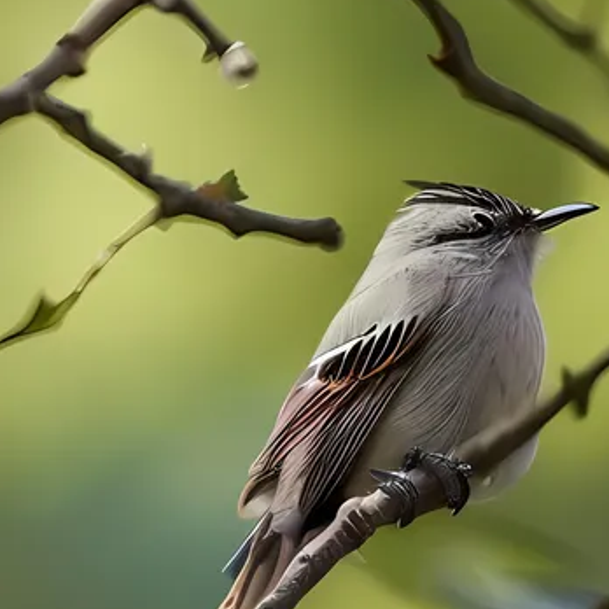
Seen from the camera, the small gray bird at 403,371 lies at a depth of 0.487 m.
The surface at 308,298 is at a depth of 0.513 m.
From where the picture was taken, the thin twig at 181,191 is about 0.482 m away.
In camera coordinates, the surface at 191,158 has a depth of 0.516 m.
The actual distance between the small gray bird at 403,371 and the thin twig at 181,191 is close to 0.063 m.
The photo places the surface at 221,517 at a depth of 0.501 m.
